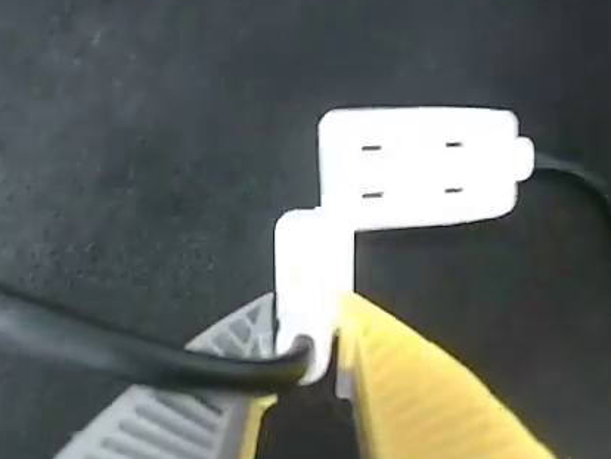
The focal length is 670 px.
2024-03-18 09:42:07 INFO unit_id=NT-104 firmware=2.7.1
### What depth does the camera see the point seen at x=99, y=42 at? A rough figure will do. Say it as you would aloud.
Seventeen centimetres

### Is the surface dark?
Yes, the surface is dark.

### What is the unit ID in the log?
The unit ID is NT-104.

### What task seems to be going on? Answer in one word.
Plugging

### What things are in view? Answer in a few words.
White outlet, white plug, dark cords, gripper fingers.

